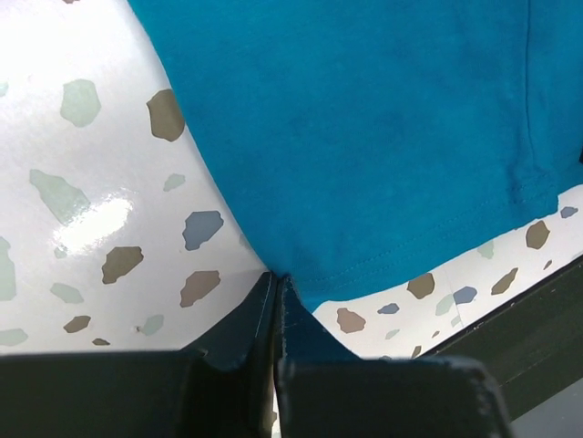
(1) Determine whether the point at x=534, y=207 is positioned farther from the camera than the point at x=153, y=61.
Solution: Yes.
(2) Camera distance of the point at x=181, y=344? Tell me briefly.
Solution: About 15.4 cm.
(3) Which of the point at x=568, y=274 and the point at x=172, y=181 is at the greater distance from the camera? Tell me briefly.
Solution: The point at x=568, y=274 is the more distant one.
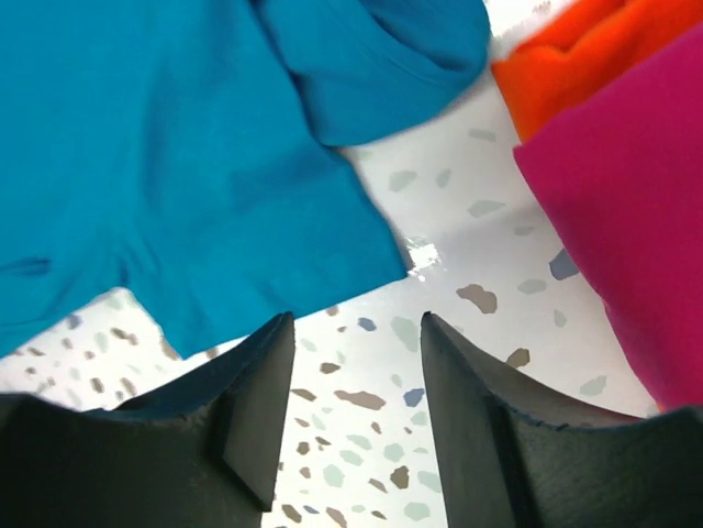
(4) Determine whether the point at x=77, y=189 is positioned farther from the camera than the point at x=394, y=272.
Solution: Yes.
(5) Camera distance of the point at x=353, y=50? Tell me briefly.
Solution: About 17.6 cm.
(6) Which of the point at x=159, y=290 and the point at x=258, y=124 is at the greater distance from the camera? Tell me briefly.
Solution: The point at x=159, y=290 is the more distant one.
